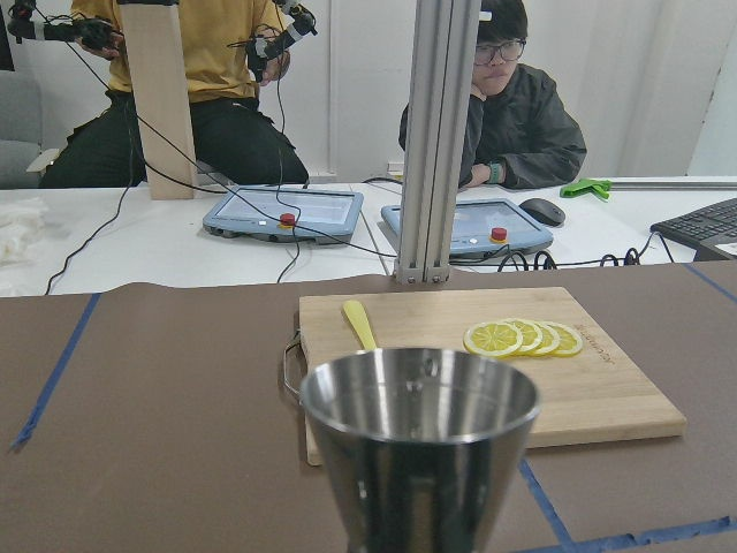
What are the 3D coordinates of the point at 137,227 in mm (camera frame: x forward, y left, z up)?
(1066, 461, 103)

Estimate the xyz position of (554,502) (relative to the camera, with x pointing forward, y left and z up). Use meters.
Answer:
(0.404, -0.140, -0.169)

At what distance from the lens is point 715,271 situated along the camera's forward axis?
30.08 inches

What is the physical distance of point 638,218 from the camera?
3.976 ft

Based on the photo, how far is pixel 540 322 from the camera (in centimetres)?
58.5

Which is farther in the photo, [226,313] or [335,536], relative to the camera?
[226,313]

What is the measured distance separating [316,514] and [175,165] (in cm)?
97.8

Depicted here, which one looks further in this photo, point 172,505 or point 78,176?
point 78,176

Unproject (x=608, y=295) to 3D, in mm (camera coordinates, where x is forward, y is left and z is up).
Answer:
(689, -308, -21)

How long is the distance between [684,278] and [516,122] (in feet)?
2.587

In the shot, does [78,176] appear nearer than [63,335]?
No

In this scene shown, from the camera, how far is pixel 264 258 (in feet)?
3.166

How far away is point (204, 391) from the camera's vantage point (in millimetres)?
498

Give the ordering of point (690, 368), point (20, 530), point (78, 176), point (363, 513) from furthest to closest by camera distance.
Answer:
point (78, 176)
point (690, 368)
point (20, 530)
point (363, 513)

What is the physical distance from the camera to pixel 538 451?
1.473 ft

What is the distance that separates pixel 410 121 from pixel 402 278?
0.191 meters

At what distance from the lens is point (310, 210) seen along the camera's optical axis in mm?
1096

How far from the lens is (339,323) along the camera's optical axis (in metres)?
0.570

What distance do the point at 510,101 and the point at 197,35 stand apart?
0.838m

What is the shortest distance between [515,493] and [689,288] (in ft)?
1.531

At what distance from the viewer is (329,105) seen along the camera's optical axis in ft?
8.046

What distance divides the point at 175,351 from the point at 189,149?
0.753 m

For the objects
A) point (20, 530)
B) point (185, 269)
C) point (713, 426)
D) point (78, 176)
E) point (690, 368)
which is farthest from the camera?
point (78, 176)
